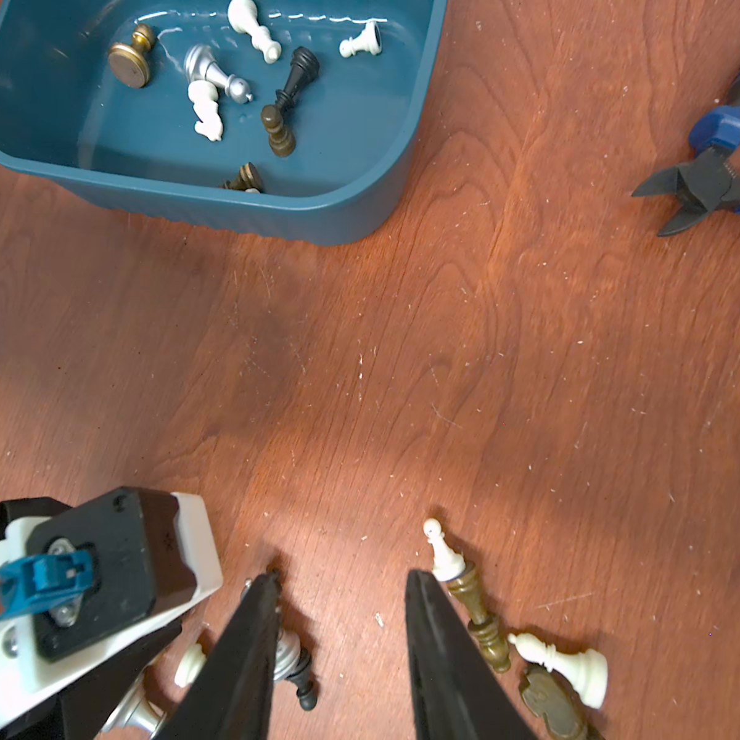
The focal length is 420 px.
Is the silver pawn located at (200,65) found on the right side of the jaws from the camera's view? True or false? -> False.
Is the white pawn located at (586,669) found on the right side of the jaws from the camera's view? True or false? -> True.
Tell me whether the jaws would still fall short of the silver pawn located at (200,65) once pushed 60 cm along their axis. True or false? -> False.
How far forward, along the gripper's axis, is the white pawn located at (586,669) from the tips of the jaws, in cm? -> Approx. 4.2 cm.
What vertical correction in the tool frame aligns the tool tip with the white pawn located at (586,669), in cm? -> Go 9.8 cm down.
